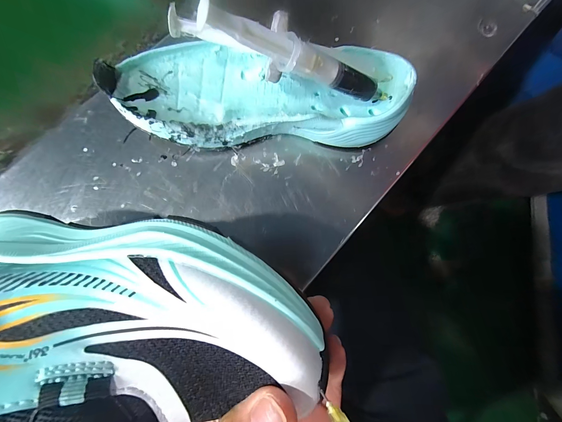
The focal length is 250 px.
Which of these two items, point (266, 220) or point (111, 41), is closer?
point (266, 220)

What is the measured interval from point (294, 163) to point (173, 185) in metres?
0.101

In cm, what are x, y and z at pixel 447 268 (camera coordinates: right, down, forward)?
(68.0, 23.4, 102.5)

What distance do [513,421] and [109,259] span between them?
137.8cm

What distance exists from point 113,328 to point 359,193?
0.184 meters

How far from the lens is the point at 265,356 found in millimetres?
91

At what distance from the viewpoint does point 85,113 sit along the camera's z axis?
0.207m

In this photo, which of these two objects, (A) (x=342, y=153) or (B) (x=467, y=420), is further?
(B) (x=467, y=420)

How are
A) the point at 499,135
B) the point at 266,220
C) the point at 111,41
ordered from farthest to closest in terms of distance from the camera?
the point at 499,135, the point at 111,41, the point at 266,220

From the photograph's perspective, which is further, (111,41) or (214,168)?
(111,41)

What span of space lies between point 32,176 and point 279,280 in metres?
0.224

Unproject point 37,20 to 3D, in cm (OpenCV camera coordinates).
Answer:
(-26.2, -20.5, 26.9)

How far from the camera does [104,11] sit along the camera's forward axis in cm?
27.1

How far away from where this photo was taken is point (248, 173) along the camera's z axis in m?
0.207

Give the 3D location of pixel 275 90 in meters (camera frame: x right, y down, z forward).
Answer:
(-0.004, -0.097, 0.203)

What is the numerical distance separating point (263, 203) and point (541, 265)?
110.0 cm

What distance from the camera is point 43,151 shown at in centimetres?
20.4

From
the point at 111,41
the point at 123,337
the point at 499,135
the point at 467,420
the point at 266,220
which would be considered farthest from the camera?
the point at 467,420

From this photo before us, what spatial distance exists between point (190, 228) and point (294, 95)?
0.145m

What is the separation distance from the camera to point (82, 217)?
195 millimetres

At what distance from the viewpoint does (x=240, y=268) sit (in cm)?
10.0

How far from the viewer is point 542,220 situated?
834mm

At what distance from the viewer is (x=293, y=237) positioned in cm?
20.1
